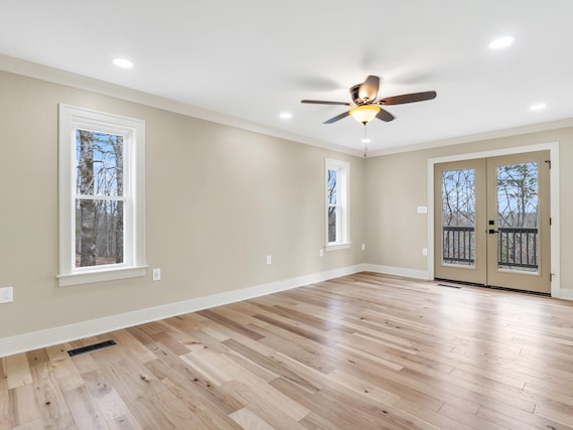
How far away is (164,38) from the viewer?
239cm

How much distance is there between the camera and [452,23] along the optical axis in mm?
2206

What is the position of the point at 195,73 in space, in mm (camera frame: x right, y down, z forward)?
(-844, -1321, 2965)

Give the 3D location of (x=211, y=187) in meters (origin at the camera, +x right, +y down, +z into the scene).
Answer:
(-0.95, -0.35, 4.06)

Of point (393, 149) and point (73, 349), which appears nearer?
point (73, 349)

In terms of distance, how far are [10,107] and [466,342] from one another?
447cm

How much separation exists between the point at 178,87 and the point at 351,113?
1784 mm

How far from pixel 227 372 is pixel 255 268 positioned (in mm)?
2245

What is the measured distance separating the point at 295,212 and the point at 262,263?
102 centimetres

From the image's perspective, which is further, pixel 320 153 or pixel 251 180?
pixel 320 153

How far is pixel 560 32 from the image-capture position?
2303 millimetres

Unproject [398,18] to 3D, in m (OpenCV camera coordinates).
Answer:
(0.75, -1.32, 2.15)

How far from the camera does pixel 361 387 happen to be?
217cm

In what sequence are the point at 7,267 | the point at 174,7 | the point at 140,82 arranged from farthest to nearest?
1. the point at 140,82
2. the point at 7,267
3. the point at 174,7

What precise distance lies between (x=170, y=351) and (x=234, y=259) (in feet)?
5.62

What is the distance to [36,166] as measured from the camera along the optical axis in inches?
110

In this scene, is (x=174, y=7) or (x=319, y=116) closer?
(x=174, y=7)

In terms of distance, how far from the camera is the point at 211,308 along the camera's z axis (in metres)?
3.97

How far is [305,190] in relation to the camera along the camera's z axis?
210 inches

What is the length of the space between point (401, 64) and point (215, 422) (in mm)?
3011

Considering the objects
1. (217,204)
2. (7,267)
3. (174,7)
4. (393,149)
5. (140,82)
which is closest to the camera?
(174,7)

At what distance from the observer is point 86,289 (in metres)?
3.05

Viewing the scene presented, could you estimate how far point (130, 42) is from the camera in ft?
8.00
